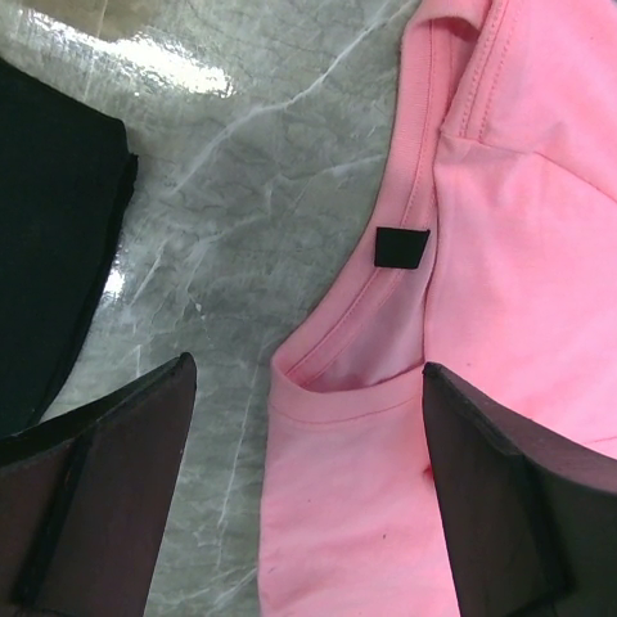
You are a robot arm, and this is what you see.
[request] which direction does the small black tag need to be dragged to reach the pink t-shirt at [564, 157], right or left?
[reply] right
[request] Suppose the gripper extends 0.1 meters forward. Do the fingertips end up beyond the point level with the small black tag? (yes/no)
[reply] yes
